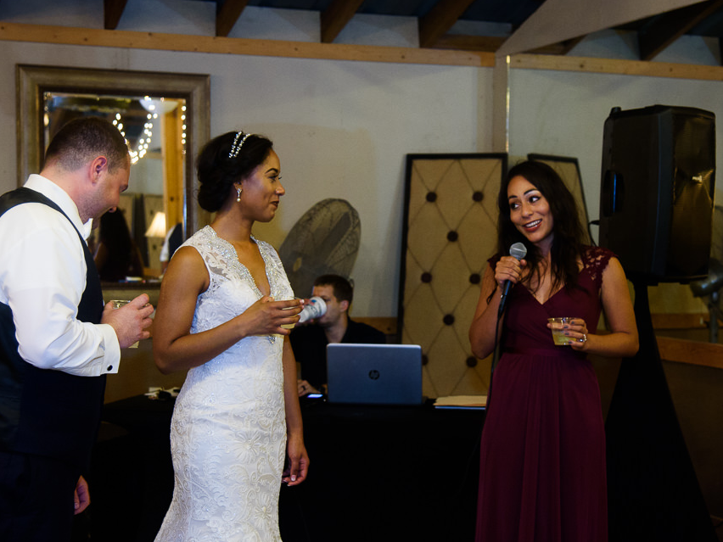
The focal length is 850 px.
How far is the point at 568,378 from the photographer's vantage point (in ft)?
8.67

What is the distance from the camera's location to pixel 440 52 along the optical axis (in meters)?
5.70

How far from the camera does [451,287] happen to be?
5.35 m

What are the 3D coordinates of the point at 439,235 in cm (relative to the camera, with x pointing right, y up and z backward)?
(50, 23, -543)

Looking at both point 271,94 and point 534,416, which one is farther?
point 271,94

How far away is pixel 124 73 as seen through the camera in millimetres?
5134

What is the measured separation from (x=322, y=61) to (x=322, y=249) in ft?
4.06

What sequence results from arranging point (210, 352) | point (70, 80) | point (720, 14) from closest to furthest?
point (210, 352), point (720, 14), point (70, 80)

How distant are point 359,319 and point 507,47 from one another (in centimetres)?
204

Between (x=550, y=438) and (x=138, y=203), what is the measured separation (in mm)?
3379

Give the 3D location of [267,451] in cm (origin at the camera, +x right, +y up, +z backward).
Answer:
(-26, -51, -238)

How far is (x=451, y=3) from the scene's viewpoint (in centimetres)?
531

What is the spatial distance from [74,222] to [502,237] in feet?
4.90

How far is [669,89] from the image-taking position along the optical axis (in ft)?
14.3

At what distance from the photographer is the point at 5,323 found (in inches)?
69.3

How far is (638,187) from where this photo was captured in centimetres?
303

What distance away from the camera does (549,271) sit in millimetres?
2757

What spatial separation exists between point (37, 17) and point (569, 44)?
3.15m

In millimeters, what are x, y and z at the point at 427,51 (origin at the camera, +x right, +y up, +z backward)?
(441, 1473, -5674)

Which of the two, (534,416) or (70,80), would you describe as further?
(70,80)

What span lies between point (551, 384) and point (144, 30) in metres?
3.72

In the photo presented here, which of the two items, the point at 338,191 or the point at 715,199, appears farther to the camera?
the point at 338,191

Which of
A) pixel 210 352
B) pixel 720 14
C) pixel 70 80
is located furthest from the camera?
pixel 70 80
